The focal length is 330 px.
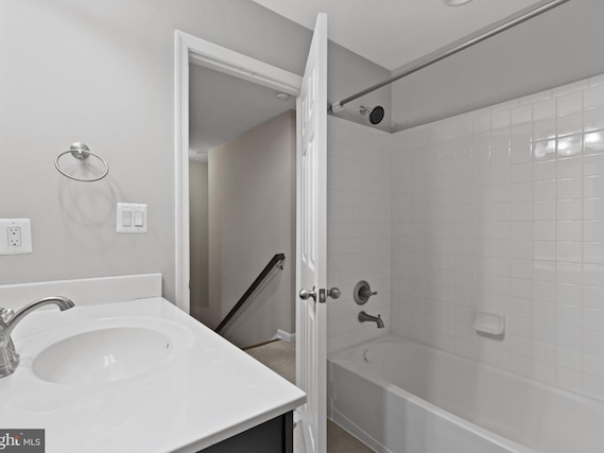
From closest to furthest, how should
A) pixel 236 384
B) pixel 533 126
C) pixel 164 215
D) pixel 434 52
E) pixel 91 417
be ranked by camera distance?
pixel 91 417
pixel 236 384
pixel 164 215
pixel 533 126
pixel 434 52

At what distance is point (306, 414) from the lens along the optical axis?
5.28 feet

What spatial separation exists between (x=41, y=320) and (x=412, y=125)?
2.25m

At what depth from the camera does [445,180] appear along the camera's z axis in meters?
2.06

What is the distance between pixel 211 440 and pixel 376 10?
203 cm

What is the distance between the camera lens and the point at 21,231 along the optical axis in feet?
3.67

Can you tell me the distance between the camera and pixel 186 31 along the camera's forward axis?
1466mm

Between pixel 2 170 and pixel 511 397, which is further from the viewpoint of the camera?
pixel 511 397

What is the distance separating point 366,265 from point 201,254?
12.4 ft

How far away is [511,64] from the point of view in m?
1.77

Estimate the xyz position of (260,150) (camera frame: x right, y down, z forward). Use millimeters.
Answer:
(-459, -852, 3649)

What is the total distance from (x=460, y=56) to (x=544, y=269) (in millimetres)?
1357

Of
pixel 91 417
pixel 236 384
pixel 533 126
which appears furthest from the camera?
pixel 533 126

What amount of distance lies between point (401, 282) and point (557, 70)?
1495mm

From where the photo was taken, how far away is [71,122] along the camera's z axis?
3.96ft

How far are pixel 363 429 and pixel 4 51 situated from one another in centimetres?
217

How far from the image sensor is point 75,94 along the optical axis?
1214 mm

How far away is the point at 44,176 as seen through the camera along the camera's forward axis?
116cm

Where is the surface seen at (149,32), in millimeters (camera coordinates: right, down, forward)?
(-632, -804, 1368)

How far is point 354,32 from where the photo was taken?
196 centimetres

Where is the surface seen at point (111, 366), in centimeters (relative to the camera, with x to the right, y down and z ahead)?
(-52, 38, 90)

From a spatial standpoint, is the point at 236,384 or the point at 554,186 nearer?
the point at 236,384

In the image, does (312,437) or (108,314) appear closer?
(108,314)
